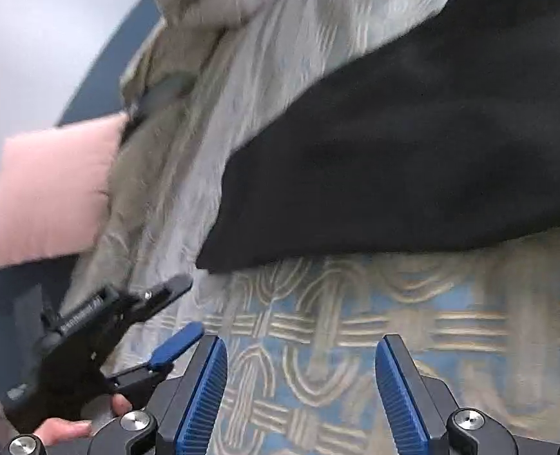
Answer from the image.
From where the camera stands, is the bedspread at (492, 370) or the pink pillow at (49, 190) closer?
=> bedspread
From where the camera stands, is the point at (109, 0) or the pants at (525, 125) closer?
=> pants at (525, 125)
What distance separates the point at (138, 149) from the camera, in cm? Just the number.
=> 77.4
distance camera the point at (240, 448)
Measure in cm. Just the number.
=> 23.9
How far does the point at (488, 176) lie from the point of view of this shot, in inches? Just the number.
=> 6.1
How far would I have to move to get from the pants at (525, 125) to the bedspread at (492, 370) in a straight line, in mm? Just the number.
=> 105
